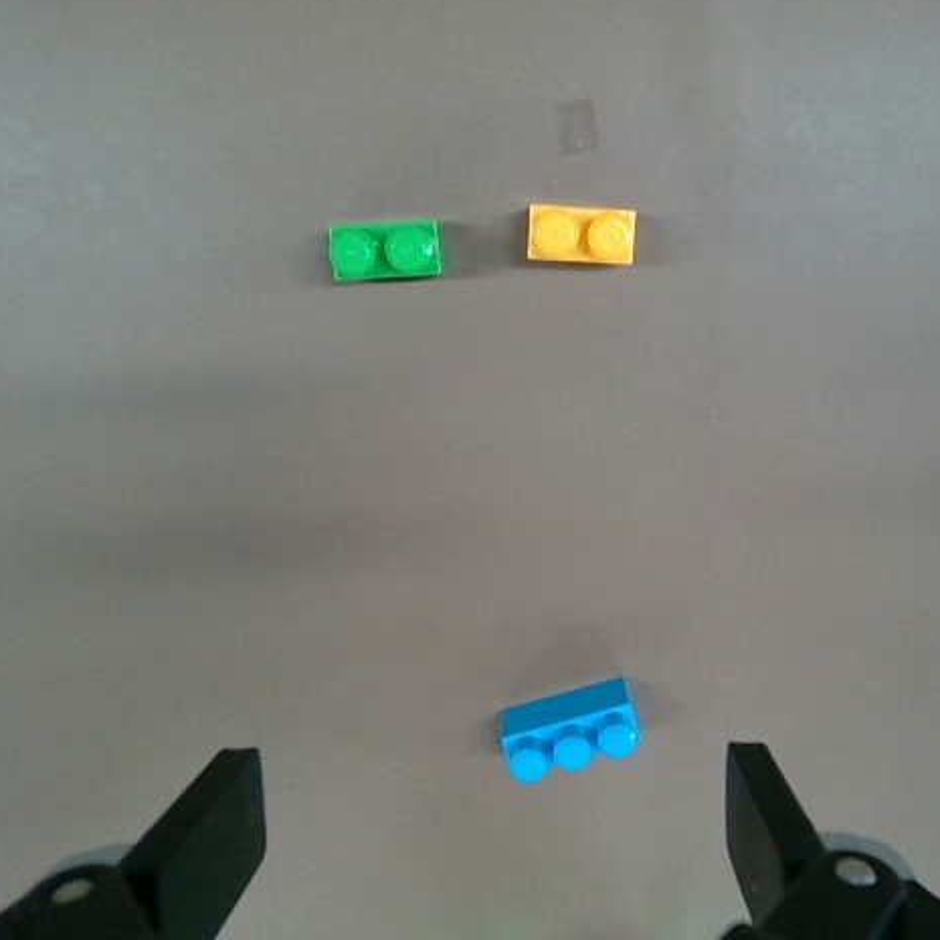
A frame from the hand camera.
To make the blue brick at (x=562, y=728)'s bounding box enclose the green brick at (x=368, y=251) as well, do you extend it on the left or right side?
Left
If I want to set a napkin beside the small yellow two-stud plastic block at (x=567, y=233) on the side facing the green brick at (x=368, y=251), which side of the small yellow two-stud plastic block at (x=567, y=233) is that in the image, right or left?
Left
